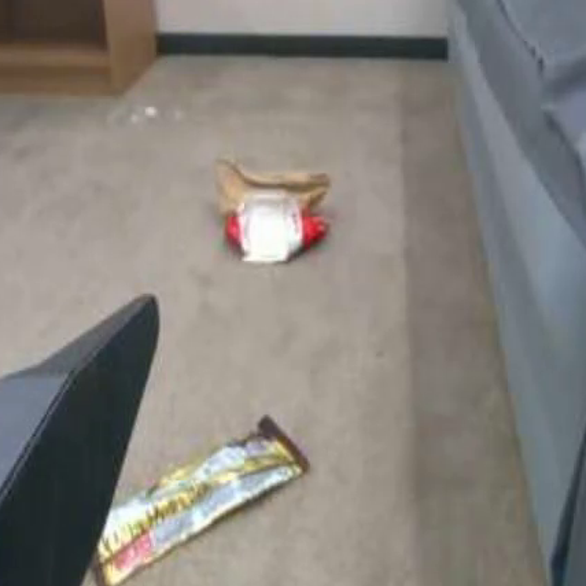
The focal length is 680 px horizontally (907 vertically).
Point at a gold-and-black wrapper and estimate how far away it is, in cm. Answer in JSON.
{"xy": [194, 498], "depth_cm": 62.9}
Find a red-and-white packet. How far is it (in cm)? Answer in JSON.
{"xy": [272, 229], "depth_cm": 102.1}
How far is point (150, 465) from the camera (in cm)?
68.0
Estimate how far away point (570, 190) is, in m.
0.460
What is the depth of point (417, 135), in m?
1.441
